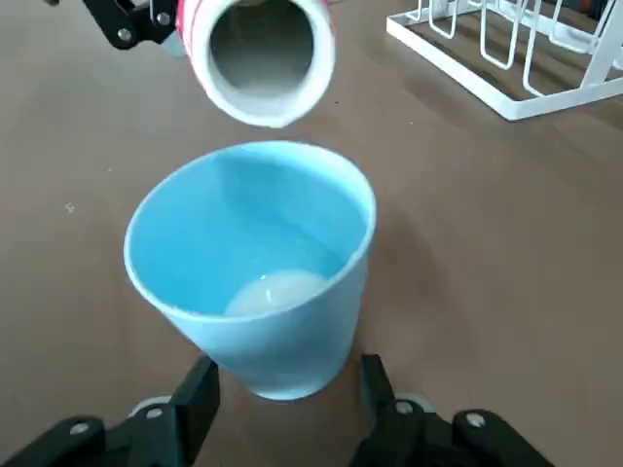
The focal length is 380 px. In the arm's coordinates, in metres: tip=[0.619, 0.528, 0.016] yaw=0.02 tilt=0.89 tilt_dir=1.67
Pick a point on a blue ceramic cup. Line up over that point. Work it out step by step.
Blue ceramic cup: pixel (283, 361)
Going straight down, the gripper lands at: (295, 378)
Offset right in the image ≈ 0.005 m (as if seen from straight overhead; perspective puts the point's pixel left of the landing spot)
Offset up in the image ≈ -0.018 m (as if seen from straight overhead; perspective puts the point's pixel above the landing spot)
Image right, in the arm's axes = (cos(yaw), sin(yaw)) = (cos(0.02), sin(0.02)) = (1.000, 0.020)
Image up, in the arm's axes = (-sin(yaw), cos(yaw)) = (-0.020, 1.000)
Move = offset right · image right + offset up · image up = 0.005 · (1.000, 0.020) + (-0.018) · (-0.020, 1.000) = (0.005, -0.018) m
Goal = tip + move = (0.619, 0.528) + (0.005, -0.018) = (0.624, 0.510) m
Distance to move = √(0.005² + (-0.018)²) = 0.019 m
Already lined up (within 0.02 m)? 0.019 < 0.02, so yes
